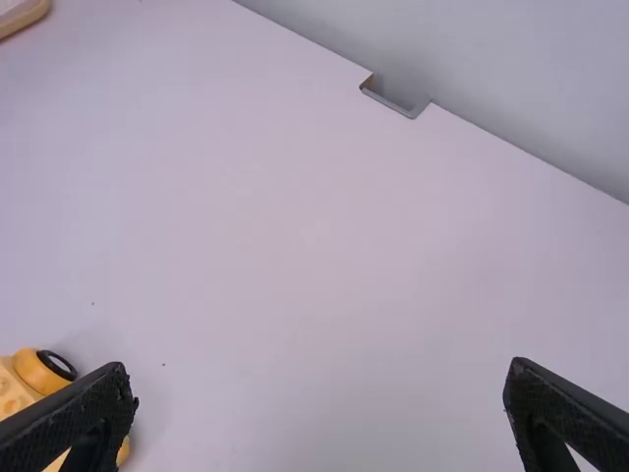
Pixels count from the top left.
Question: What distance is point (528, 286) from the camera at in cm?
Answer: About 28 centimetres.

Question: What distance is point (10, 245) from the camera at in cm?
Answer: About 29 centimetres.

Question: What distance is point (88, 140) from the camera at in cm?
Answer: About 33 centimetres.

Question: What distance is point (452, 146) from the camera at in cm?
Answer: About 34 centimetres.

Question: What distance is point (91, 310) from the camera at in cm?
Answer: About 26 centimetres.

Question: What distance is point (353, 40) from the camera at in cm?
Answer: About 40 centimetres.

